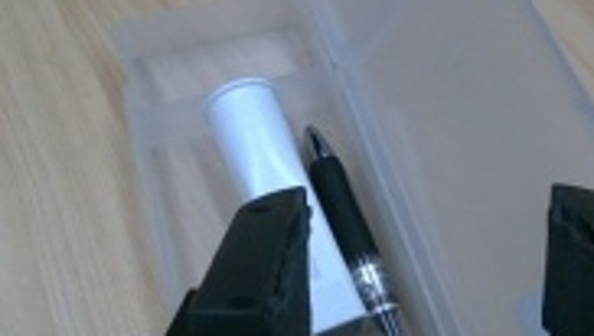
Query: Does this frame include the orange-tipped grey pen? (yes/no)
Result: No
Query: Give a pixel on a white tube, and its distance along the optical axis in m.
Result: x=256, y=135, 0.229 m
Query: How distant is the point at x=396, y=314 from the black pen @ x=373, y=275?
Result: Looks like 0.014 m.
